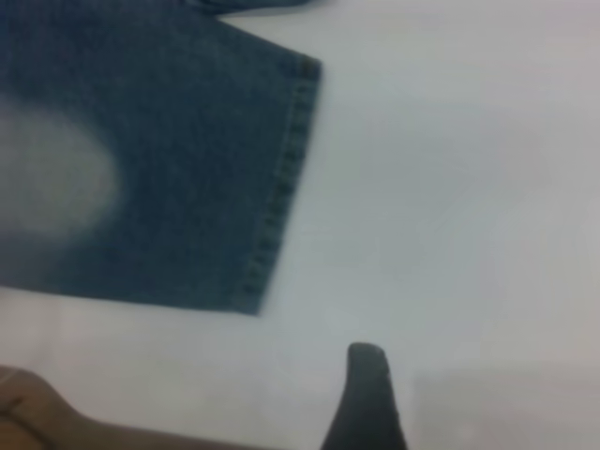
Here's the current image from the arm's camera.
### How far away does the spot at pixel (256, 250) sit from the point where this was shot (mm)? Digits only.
383

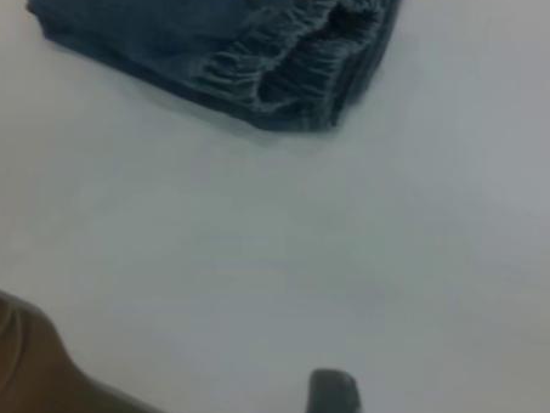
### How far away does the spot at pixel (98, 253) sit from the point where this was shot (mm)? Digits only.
471

